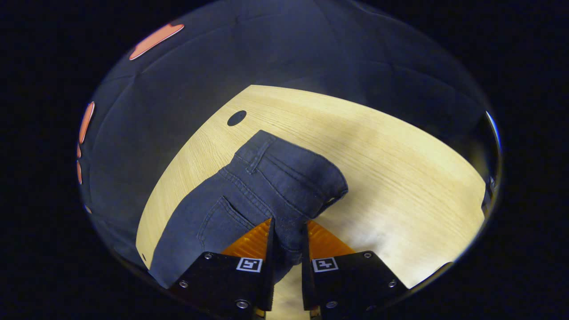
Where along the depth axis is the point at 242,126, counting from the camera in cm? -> 29.7
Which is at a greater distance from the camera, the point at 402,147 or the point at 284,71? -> point at 284,71
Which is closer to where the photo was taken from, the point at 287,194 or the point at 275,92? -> point at 287,194
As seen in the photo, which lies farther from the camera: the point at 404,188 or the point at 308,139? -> point at 308,139
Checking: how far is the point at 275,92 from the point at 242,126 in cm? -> 13.9
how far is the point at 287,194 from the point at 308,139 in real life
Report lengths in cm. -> 11.0
